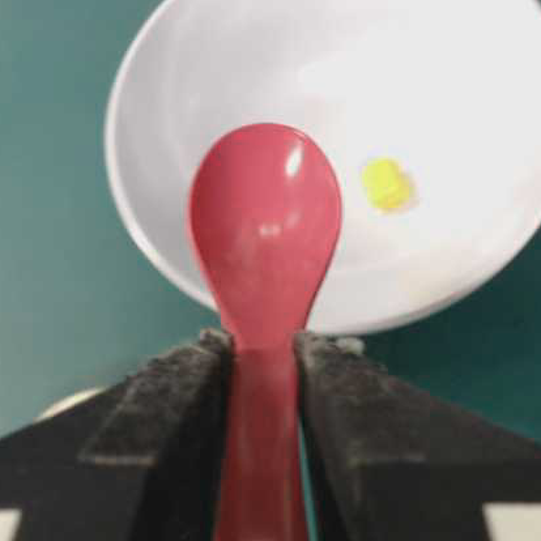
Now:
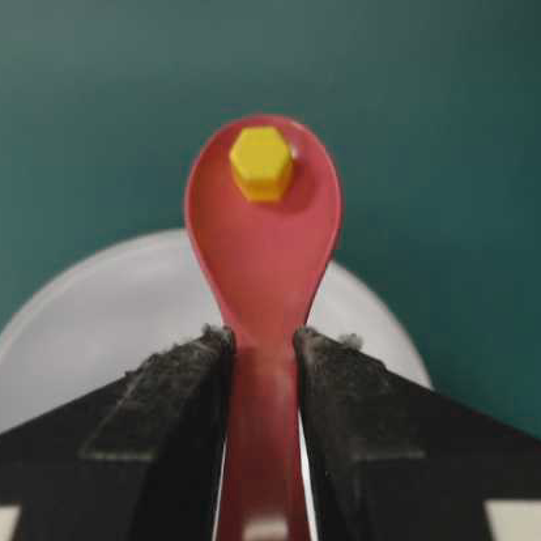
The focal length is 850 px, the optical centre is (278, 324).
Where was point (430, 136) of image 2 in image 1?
out of view
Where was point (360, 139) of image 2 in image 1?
out of view
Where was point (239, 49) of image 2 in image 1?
out of view
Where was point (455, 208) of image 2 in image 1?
out of view
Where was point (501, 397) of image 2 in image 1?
out of view
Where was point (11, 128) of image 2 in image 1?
out of view
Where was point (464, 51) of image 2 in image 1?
out of view
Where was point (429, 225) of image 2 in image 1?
out of view
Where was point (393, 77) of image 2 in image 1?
out of view
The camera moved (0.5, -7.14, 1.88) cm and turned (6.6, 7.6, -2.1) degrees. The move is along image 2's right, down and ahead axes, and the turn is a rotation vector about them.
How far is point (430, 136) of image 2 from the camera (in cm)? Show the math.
Match in image 1: out of view, so can't triangulate
Estimated depth ≈ 39.8 cm
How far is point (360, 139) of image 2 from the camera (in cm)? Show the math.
Match in image 1: out of view, so can't triangulate
Estimated depth ≈ 39.6 cm
